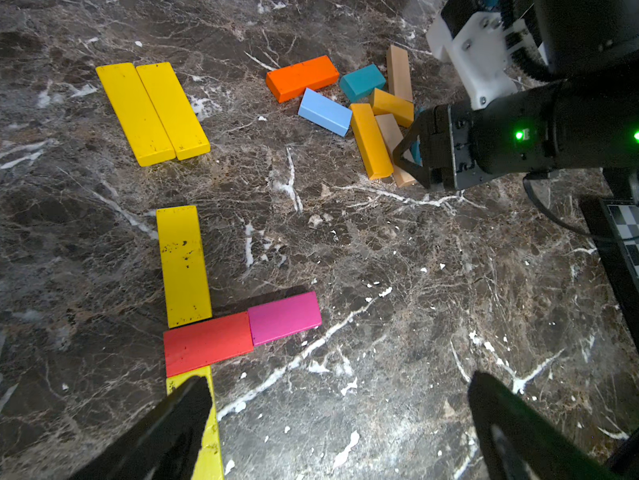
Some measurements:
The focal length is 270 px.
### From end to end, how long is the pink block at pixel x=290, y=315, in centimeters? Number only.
5.9

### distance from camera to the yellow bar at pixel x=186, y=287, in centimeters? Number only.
21.0

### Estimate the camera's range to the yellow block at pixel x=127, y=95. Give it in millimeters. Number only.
238

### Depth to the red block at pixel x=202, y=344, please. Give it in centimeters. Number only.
20.2

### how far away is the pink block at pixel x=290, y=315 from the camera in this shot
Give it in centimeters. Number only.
23.0

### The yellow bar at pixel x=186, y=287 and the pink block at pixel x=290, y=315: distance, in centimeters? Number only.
8.4

